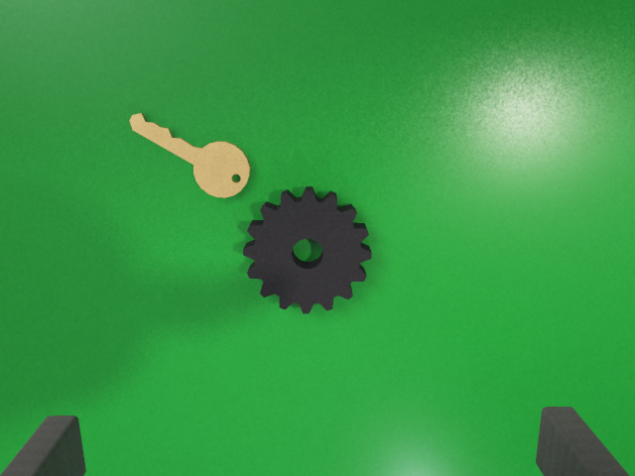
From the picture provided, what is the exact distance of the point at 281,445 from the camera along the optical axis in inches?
10.79

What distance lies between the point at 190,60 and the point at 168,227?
0.075 meters

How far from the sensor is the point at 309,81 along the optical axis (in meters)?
0.230

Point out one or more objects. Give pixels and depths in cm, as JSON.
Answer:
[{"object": "gear", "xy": [296, 271], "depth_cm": 23.9}, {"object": "key", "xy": [204, 160], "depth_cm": 23.4}]

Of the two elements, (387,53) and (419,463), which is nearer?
(387,53)

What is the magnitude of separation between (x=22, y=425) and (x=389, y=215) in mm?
213

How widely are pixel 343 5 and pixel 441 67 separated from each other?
0.160 ft

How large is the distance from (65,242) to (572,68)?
0.239m

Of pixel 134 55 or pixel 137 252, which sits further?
pixel 137 252

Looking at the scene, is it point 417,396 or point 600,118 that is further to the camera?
point 417,396

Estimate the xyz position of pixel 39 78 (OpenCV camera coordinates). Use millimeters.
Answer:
(-120, -68, 229)

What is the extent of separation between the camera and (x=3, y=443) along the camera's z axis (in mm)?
273

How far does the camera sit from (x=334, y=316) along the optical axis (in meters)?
0.257

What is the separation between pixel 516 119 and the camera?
0.767 feet

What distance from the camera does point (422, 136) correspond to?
0.236 metres

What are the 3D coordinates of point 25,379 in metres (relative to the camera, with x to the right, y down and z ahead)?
(-0.145, 0.070, 0.264)

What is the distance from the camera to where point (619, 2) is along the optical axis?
222 mm

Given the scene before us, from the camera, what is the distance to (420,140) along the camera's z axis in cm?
23.6
